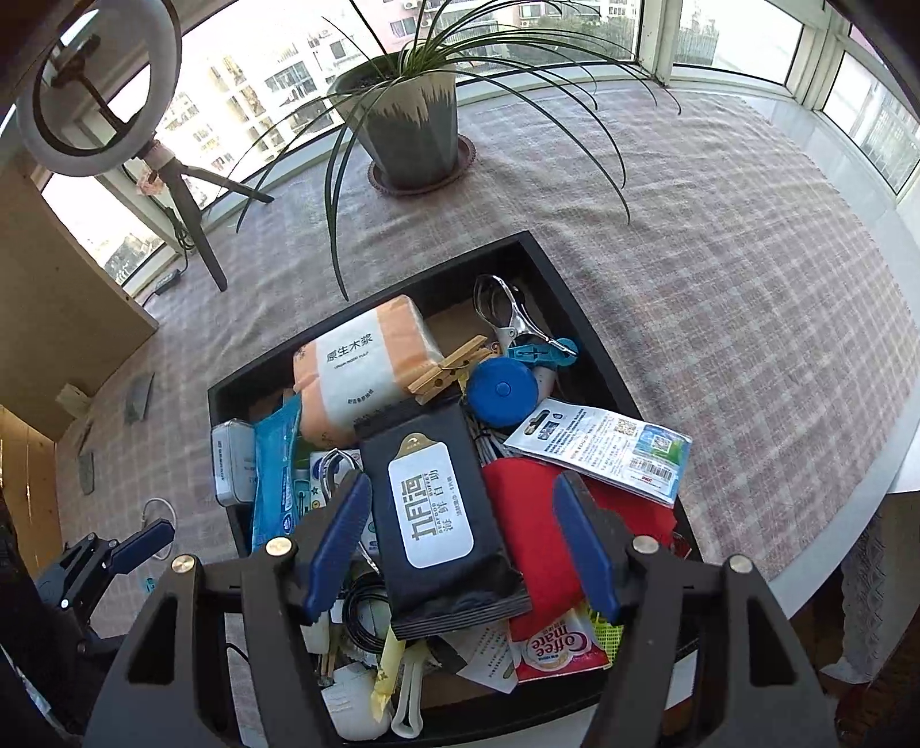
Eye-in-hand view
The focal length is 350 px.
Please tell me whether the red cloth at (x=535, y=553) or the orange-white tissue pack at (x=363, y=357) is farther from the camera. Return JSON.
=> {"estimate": "orange-white tissue pack"}
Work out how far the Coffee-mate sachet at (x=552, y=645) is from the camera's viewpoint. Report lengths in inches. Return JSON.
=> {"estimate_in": 6.5}
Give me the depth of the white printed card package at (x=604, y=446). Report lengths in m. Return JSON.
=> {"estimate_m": 0.182}
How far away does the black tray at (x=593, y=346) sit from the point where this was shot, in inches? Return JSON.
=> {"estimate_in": 8.6}
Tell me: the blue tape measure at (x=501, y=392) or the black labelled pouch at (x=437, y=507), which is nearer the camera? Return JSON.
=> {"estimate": "black labelled pouch"}
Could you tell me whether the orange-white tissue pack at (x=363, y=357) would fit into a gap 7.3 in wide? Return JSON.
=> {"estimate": true}
